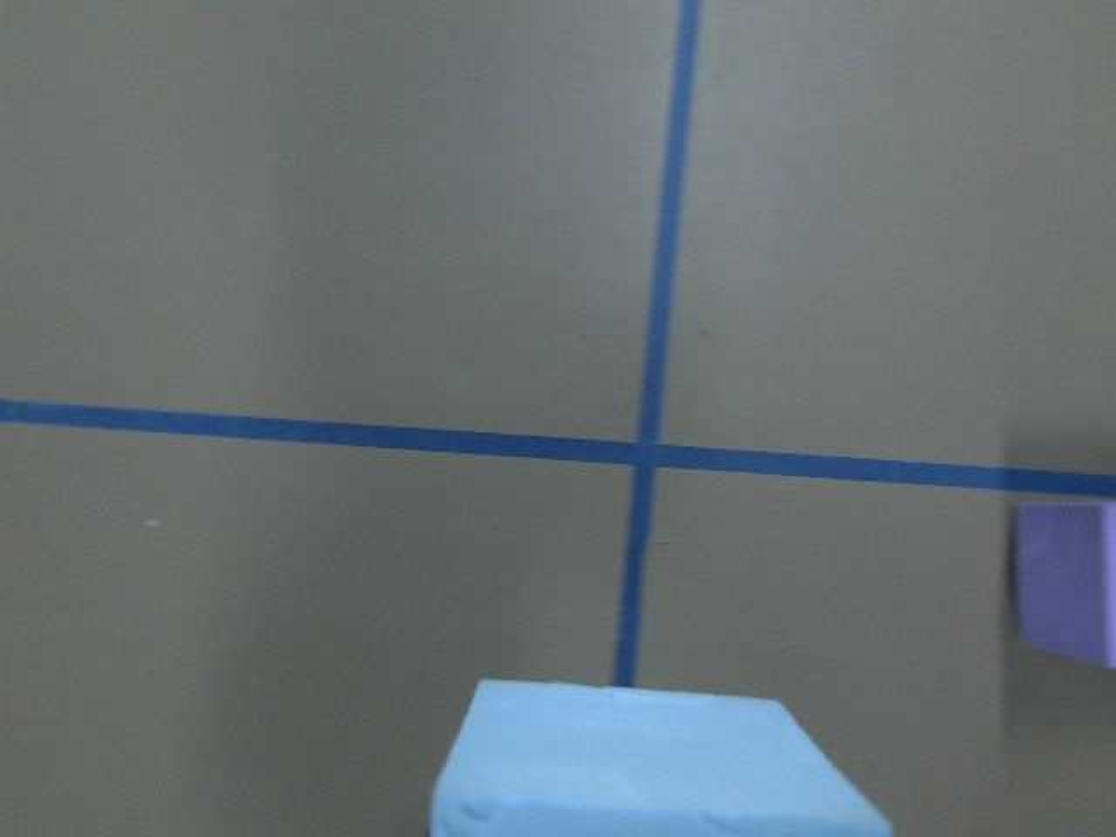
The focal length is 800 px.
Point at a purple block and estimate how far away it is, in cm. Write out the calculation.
Pixel: (1068, 583)
Edge pixels: (1062, 503), (1062, 656)
Span in the image = 656 - 503 = 153 px
Real span ≈ 5.8 cm
Distance = focal length × real span / span in the image = 800 × 5.8 / 153 = 30.3 cm
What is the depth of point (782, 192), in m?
0.356
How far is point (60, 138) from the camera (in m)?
0.352
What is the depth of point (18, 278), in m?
0.344
